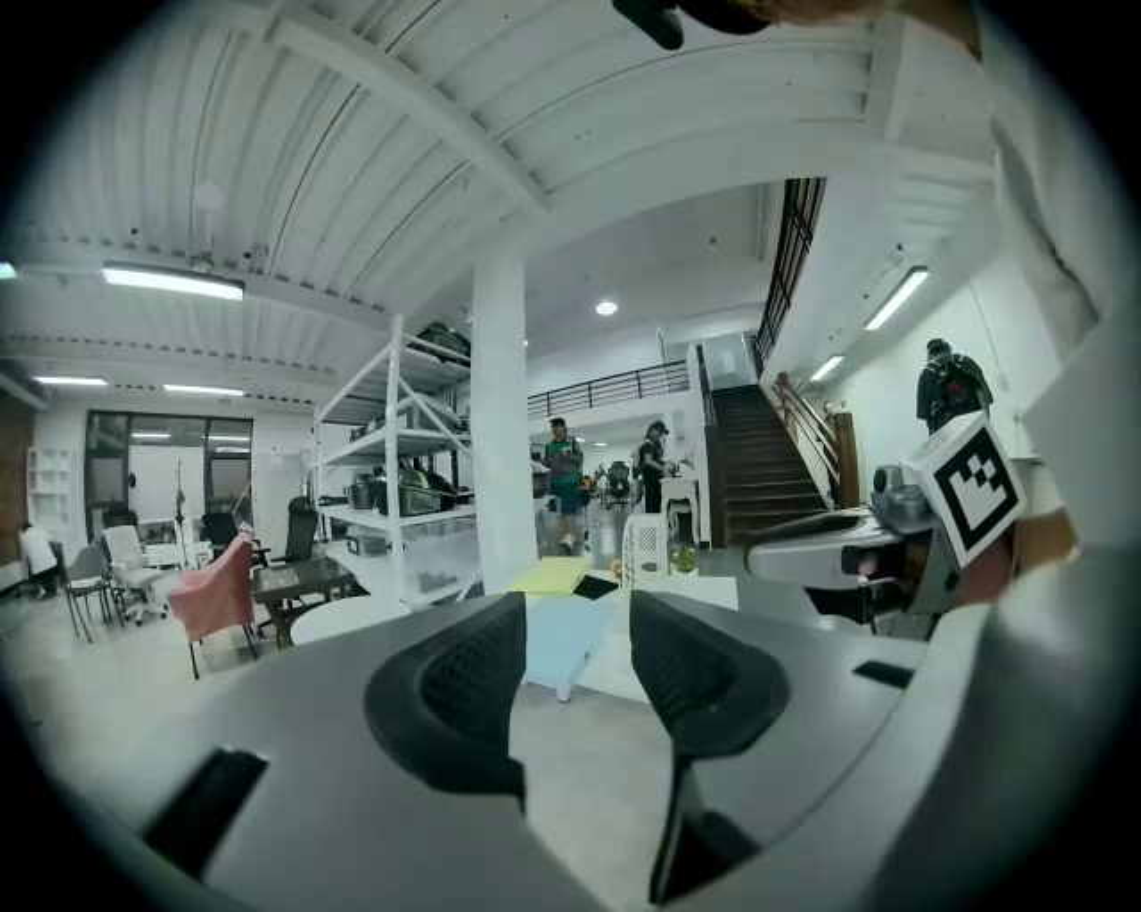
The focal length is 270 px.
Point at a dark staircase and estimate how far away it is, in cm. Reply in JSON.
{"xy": [771, 488], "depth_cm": 290.8}
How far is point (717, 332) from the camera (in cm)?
618.5
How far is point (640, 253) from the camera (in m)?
5.014
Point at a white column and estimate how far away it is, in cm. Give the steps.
Position in the image: (501, 439)
Endpoints: (471, 422), (526, 420)
Span in the image = sqrt((526 - 471)^2 + (422 - 420)^2) = 55 px
Physical span: about 30.4 cm
Distance from the camera = focal length * physical span / span in the image = 270 * 30.4 / 55 = 149.2 cm
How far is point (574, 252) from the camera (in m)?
4.837
